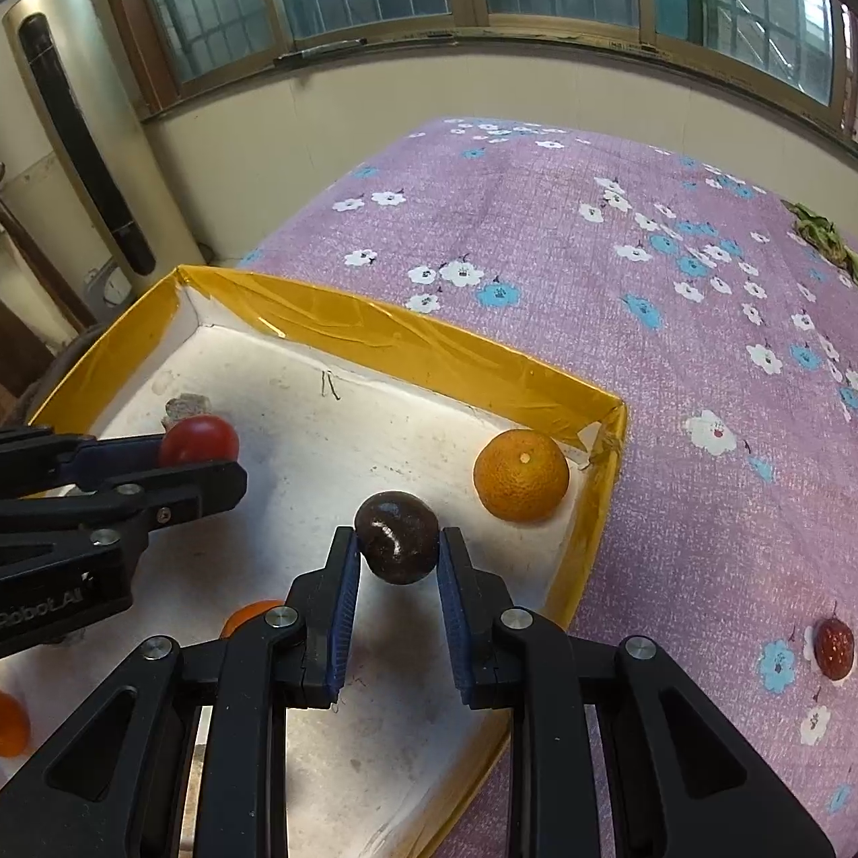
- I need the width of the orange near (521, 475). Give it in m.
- About 0.032 metres.
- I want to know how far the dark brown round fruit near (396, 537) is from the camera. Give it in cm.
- About 11.0 centimetres.
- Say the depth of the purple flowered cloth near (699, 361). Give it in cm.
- About 16.7 centimetres.
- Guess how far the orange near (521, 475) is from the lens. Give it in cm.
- About 12.3 centimetres.
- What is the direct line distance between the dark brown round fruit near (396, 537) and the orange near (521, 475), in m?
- About 0.044 metres.
